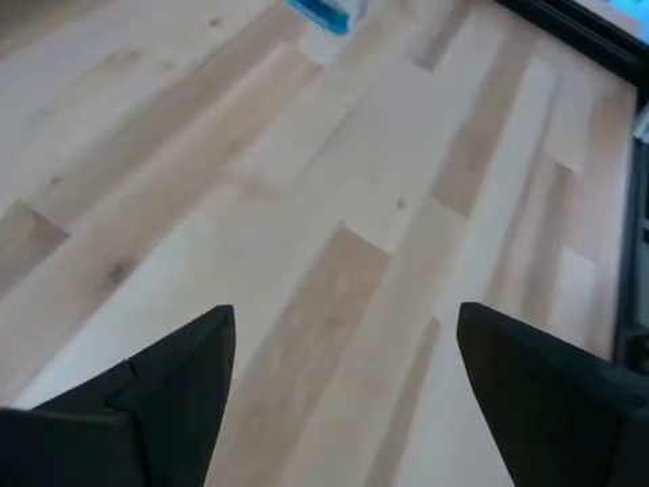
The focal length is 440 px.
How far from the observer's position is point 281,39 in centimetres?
40.5

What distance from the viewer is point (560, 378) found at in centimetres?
7.1

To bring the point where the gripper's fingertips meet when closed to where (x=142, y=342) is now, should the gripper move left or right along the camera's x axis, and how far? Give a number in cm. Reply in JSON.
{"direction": "left", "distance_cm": 10.8}

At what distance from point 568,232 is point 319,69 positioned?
267 millimetres

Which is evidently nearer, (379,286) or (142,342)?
(142,342)

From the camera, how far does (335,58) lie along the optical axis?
416 mm

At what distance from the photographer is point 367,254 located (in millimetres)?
318

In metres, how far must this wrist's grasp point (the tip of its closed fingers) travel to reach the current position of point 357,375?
0.174

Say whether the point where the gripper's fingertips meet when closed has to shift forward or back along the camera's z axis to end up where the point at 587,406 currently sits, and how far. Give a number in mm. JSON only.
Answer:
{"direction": "back", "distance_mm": 45}

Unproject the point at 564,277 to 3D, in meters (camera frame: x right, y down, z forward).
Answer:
(0.198, 0.029, 0.368)

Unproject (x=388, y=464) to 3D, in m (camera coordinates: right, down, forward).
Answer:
(0.037, 0.127, 0.251)

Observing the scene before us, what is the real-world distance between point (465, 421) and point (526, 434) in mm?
220

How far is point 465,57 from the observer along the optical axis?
485mm

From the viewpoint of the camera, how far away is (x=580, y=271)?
0.379m

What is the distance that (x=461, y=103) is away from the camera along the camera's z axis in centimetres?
44.3

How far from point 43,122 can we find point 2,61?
6.2 cm

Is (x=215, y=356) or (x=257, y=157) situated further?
(x=257, y=157)

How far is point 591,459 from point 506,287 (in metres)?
0.297

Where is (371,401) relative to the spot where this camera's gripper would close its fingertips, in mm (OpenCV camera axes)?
(22, 76, 157)

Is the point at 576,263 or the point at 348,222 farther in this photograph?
the point at 576,263

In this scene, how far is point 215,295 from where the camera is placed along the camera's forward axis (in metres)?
0.268

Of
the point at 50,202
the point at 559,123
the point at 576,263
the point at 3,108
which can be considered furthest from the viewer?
the point at 559,123

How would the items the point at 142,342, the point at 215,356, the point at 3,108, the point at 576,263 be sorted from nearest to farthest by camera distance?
the point at 215,356
the point at 142,342
the point at 3,108
the point at 576,263

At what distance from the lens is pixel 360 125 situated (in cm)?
38.2

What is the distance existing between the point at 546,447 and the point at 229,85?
34.7 cm

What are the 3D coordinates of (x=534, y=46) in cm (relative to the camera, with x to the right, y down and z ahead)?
(25.8, -24.2, 54.7)

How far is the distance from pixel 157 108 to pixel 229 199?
93 mm
